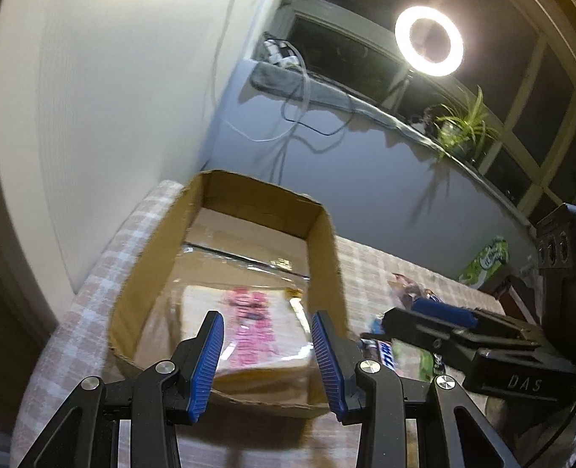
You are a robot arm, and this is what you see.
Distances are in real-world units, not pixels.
the spot at pixel (80, 199) / the spot at pixel (257, 132) distance = 0.602 meters.
the spot at pixel (304, 79) → the spot at pixel (379, 75) length = 0.923 meters.
the spot at pixel (363, 68) z-depth = 1.218 meters.
lens-to-spot at pixel (417, 218) distance = 0.859 meters.
the spot at pixel (257, 132) camera range = 0.709 meters.
the spot at pixel (80, 199) depth value = 0.175 meters.
viewer distance to the spot at pixel (379, 75) = 1.227 meters.
the spot at pixel (363, 68) → the spot at pixel (489, 199) length = 0.960 meters.
